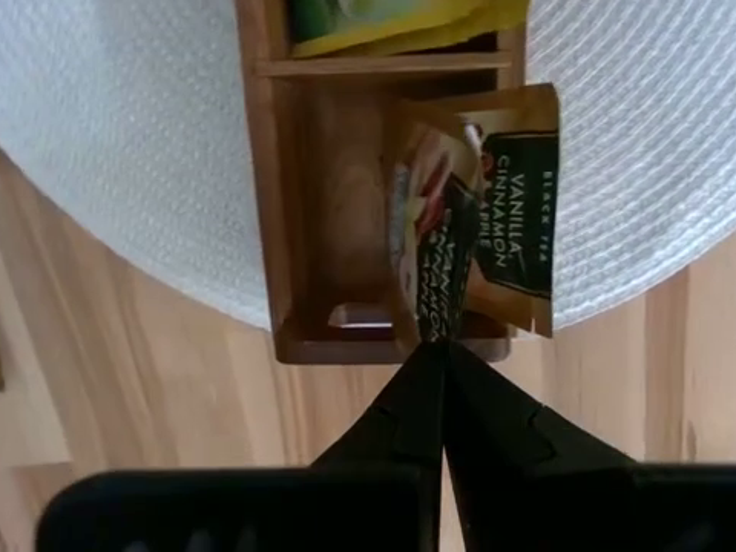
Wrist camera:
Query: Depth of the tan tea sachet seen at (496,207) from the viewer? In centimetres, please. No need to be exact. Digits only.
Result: 11
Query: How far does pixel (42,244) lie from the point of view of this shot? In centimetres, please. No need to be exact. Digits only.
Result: 21
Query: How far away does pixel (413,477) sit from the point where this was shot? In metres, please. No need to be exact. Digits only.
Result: 0.03
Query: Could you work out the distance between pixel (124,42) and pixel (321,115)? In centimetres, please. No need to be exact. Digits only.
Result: 8
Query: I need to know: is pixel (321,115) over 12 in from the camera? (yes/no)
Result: No.
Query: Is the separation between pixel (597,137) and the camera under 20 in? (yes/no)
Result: Yes.
